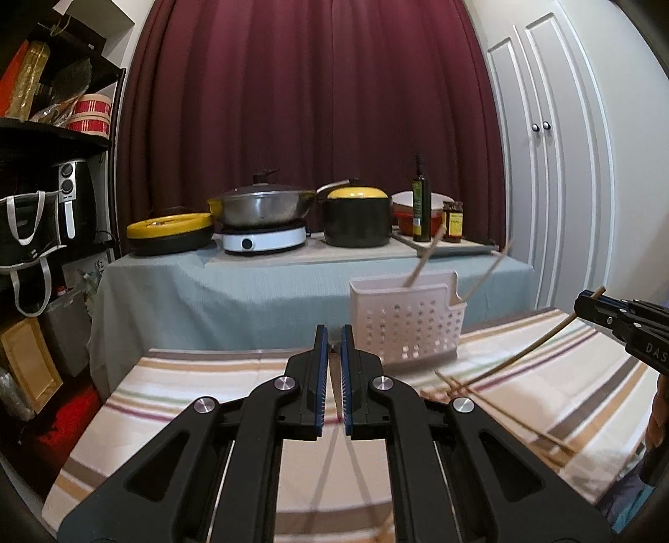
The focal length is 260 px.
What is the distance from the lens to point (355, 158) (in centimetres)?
100.5

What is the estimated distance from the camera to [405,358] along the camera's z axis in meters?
0.375

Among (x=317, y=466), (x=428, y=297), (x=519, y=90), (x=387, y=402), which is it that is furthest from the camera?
(x=519, y=90)

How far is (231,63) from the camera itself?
806 mm

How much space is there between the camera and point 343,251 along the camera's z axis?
712 millimetres

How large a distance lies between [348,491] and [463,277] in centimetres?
55.9

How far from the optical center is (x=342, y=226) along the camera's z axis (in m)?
0.723

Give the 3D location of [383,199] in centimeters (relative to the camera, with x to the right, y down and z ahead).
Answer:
(13.9, -20.5, 70.9)

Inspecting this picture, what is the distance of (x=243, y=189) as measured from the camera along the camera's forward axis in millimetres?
629

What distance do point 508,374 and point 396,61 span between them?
128.3cm

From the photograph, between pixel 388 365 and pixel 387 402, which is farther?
pixel 388 365

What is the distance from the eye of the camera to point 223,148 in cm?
92.5

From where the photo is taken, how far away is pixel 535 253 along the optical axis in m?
0.888

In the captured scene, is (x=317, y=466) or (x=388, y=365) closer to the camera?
(x=317, y=466)

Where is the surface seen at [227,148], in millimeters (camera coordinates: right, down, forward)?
(-455, -516, 938)

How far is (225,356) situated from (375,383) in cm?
44.1

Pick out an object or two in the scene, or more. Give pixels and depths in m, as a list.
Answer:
- white perforated basket (409, 329): 0.360 m
- striped cloth (167, 390): 0.321 m

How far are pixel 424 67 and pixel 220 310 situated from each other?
4.251 feet
